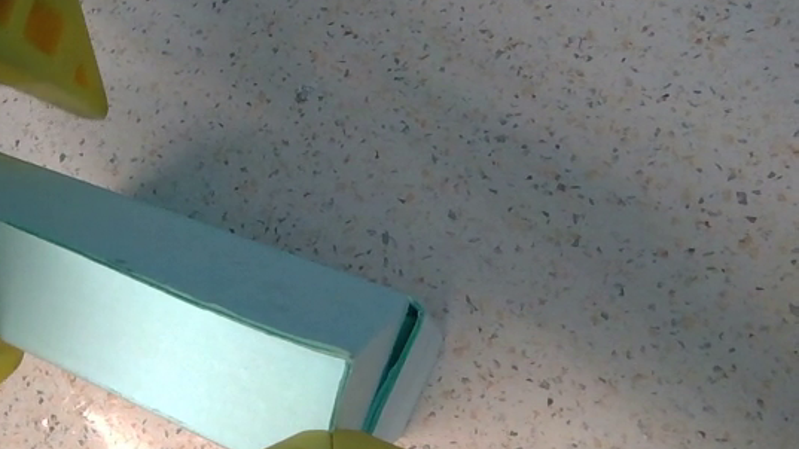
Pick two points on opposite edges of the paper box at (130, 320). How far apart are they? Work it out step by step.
Actual span ≈ 4.6 cm
Edges: (107, 387), (170, 212)
Span in the image = √((170 − 107)² + (387 − 212)²) = 186 px
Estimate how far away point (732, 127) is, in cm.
20.4
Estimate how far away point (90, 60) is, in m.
0.143
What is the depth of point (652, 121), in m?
0.211
